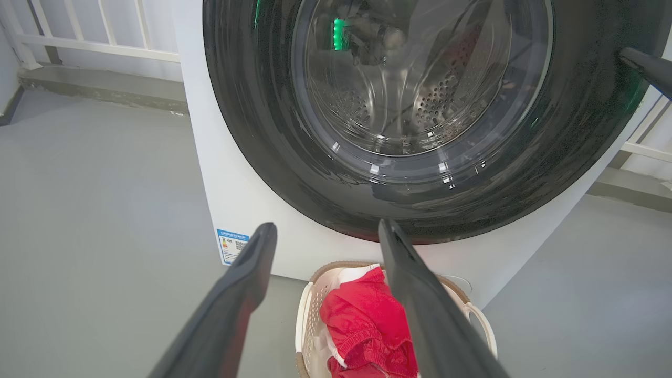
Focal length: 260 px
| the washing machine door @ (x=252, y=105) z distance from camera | 31.4 centimeters |
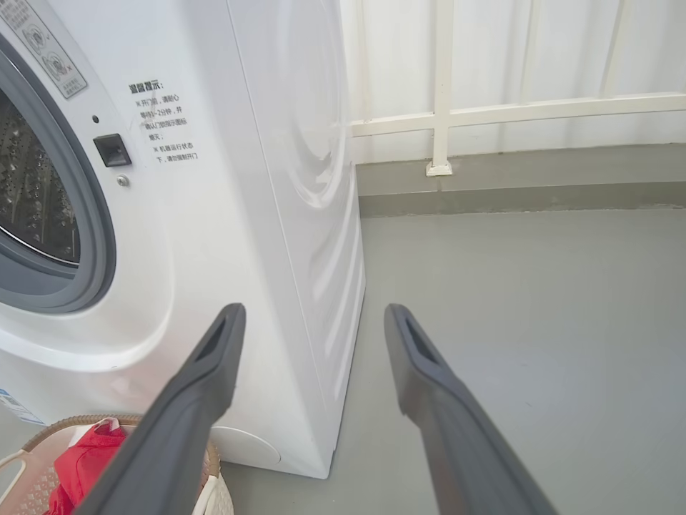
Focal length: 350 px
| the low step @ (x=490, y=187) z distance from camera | 90.0 centimeters |
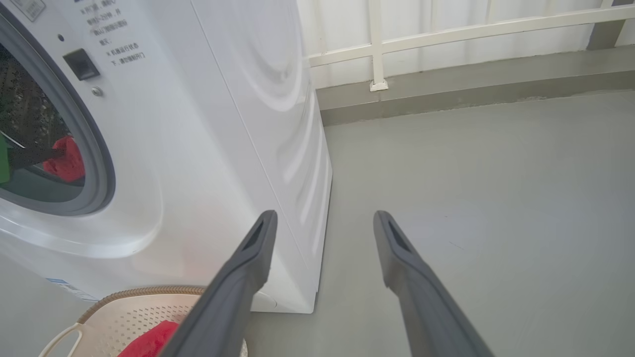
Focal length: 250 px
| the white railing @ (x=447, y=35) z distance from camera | 79.6 centimeters |
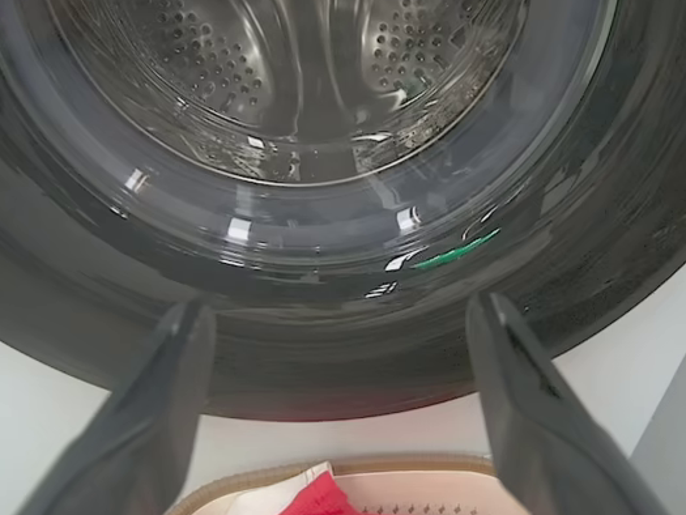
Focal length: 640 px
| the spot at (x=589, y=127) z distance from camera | 30.8 centimeters |
